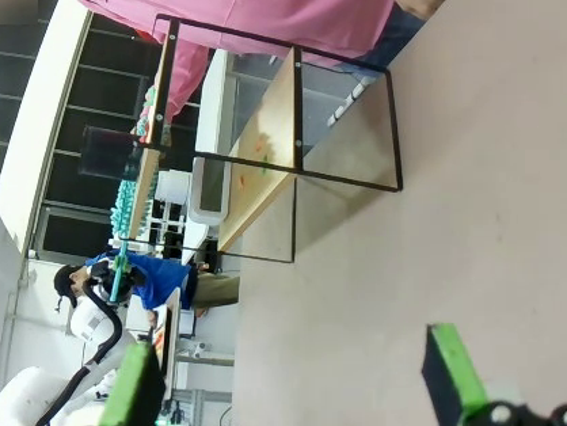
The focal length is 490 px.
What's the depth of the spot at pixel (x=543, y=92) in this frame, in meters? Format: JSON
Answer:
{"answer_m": 0.417}
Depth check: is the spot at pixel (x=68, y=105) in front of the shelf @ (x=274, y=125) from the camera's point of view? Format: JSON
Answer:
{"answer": false}
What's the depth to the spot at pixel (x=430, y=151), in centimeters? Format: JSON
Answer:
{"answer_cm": 60.0}
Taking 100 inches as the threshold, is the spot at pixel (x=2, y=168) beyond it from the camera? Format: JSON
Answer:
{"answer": true}
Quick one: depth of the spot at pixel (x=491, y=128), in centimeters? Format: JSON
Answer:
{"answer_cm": 49.2}
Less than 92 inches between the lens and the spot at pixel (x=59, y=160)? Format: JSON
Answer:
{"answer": false}
